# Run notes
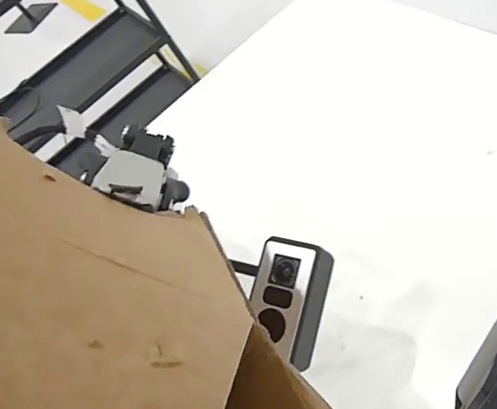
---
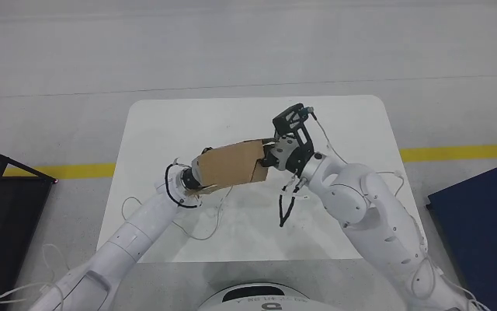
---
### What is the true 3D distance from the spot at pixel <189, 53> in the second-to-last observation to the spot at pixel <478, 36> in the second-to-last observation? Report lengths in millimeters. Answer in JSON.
{"value_mm": 1588}

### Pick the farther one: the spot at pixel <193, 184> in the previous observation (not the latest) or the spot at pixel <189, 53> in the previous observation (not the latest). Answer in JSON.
{"value": "spot at pixel <189, 53> in the previous observation (not the latest)"}

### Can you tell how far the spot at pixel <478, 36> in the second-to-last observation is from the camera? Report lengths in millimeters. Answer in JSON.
{"value_mm": 477}

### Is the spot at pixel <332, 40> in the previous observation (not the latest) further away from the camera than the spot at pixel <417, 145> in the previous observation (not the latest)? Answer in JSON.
{"value": true}

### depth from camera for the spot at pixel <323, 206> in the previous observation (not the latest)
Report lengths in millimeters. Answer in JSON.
{"value_mm": 459}

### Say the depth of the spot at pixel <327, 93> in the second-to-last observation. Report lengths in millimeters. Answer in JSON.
{"value_mm": 536}

